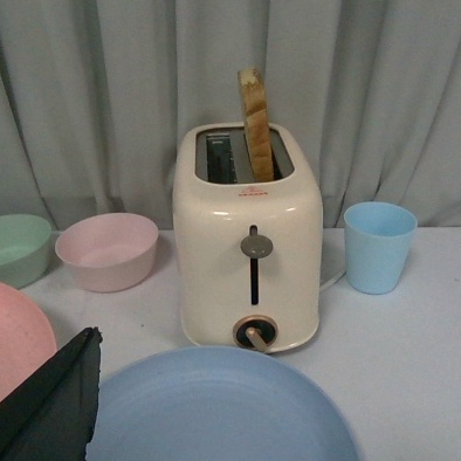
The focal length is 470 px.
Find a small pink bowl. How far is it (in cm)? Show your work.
Pixel: (108, 249)
Opposite edges: (56, 252), (155, 252)
Span in the image = 155 - 56 = 99 px
True span ≈ 11.3 cm
Depth = focal length · true span / span in the image = 470 · 11.3 / 99 = 53.6 cm
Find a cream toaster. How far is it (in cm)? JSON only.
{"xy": [248, 236], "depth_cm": 35.3}
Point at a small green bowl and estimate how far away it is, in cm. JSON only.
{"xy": [6, 249], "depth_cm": 59.2}
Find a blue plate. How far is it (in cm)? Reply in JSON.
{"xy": [219, 424], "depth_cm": 37.0}
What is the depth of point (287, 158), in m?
0.44
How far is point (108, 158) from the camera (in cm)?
57.0
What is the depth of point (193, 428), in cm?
36.6
